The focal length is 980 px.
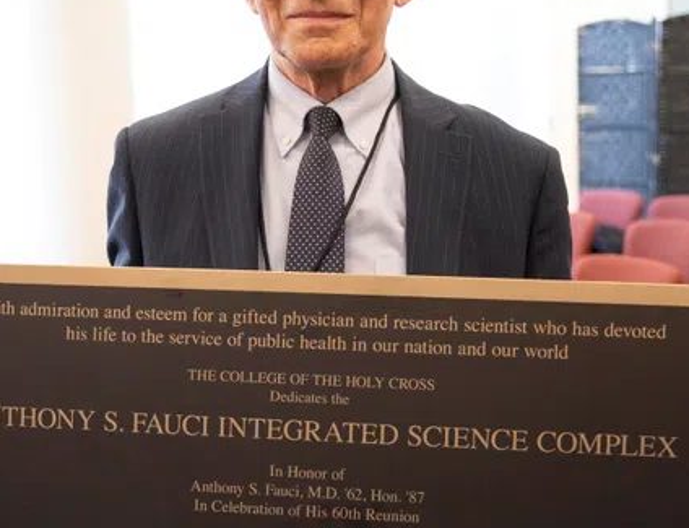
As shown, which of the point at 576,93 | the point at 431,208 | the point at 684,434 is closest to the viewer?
the point at 684,434

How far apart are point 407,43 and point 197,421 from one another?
7.55 metres

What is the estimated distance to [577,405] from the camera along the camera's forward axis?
44.4 inches

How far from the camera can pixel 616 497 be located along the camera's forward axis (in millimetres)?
1128

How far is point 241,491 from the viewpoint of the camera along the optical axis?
1.15 m

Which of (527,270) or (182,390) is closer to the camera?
(182,390)

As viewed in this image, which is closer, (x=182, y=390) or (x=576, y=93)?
(x=182, y=390)

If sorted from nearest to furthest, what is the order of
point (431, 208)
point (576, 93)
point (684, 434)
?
point (684, 434) < point (431, 208) < point (576, 93)

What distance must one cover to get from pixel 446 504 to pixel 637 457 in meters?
0.22

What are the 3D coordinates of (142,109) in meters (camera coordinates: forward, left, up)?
(6.84, 1.42, 1.08)

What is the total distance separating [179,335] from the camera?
115 centimetres

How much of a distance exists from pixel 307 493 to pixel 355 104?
0.56 meters

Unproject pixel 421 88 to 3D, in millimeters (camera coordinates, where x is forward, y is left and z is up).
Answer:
(1475, -116, 265)

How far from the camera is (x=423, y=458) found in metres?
1.14

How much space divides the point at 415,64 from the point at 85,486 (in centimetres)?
766

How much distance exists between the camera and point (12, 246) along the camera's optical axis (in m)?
5.99

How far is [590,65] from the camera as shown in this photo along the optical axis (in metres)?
8.74

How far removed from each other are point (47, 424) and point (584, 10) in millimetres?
8544

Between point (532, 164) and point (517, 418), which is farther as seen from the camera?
point (532, 164)

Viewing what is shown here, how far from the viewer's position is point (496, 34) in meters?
9.13

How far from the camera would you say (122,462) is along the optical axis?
1172mm

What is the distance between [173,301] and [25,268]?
18 centimetres

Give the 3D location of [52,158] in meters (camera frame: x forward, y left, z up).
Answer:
(5.71, 1.71, 0.62)
